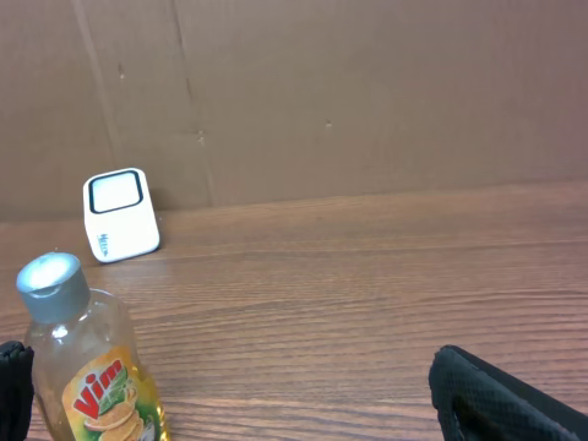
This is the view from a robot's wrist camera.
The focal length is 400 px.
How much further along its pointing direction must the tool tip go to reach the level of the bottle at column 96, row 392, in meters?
0.083 meters.
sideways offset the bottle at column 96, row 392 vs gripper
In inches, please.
3.1 inches to the left.
